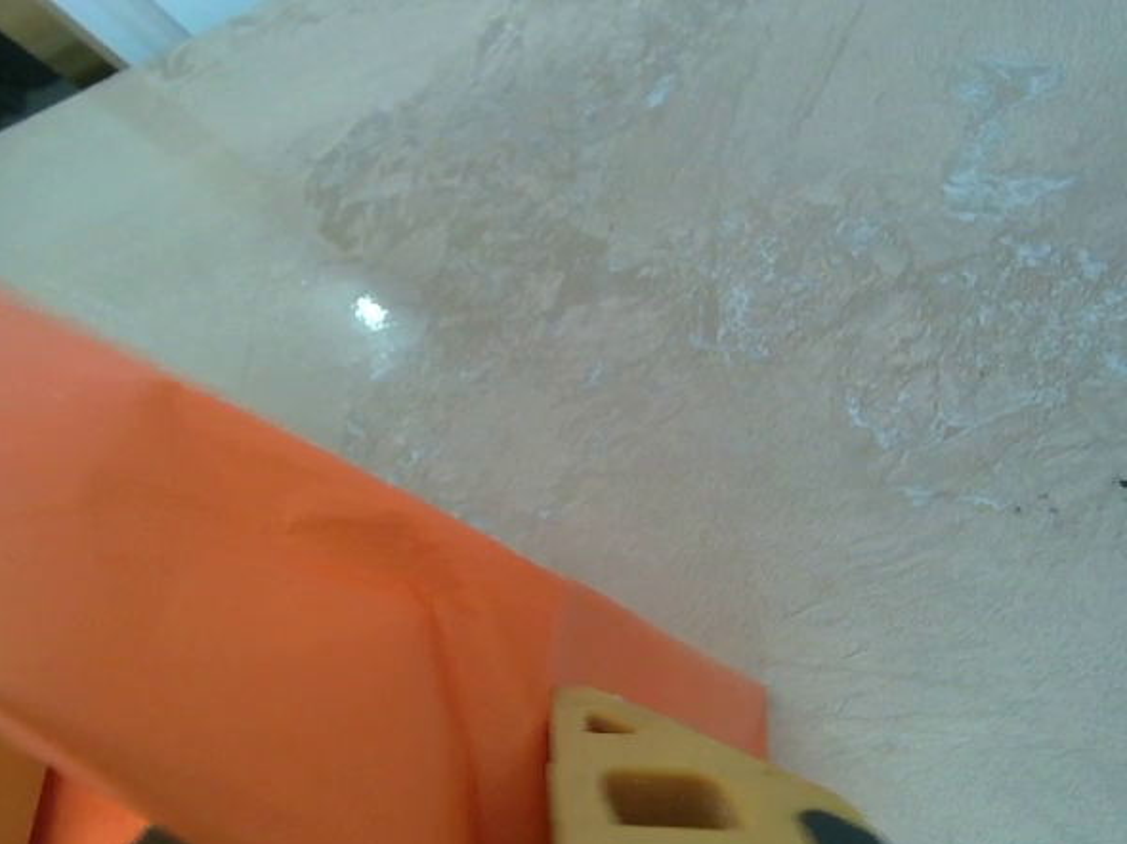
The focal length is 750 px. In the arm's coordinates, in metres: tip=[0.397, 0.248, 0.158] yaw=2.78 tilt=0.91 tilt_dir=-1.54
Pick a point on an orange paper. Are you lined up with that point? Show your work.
Orange paper: pixel (233, 631)
Going straight down, the gripper lands at: (516, 724)
Error right in the image ≈ -0.005 m
Error up in the image ≈ 0.007 m
Image right, in the arm's axes = (cos(yaw), sin(yaw)) = (cos(2.78), sin(2.78)) = (-0.935, 0.354)
Image up, in the arm's axes = (-sin(yaw), cos(yaw)) = (-0.354, -0.935)
Move = error right × image right + error up × image up = -0.005 × (-0.935, 0.354) + 0.007 × (-0.354, -0.935) = (0.002, -0.008) m
New position = tip + move = (0.397, 0.248) + (0.002, -0.008) = (0.399, 0.240) m
Length of the move = √(0.002² + (-0.008)²) = 0.008 m
Lined up (within 0.02 m)? 0.008 < 0.02, so yes
